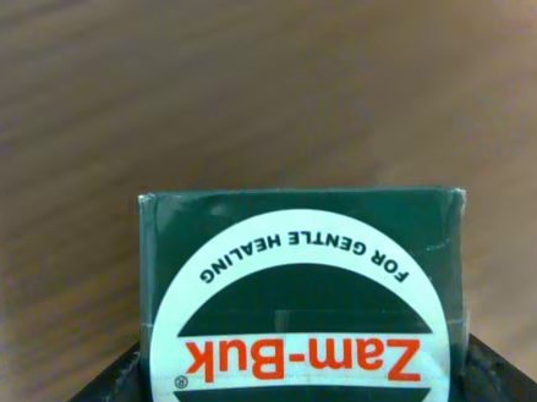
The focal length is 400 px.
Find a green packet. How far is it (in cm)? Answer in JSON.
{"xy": [305, 330], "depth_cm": 7.3}
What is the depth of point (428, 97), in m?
0.112
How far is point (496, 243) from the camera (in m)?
0.119
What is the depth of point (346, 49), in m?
0.105
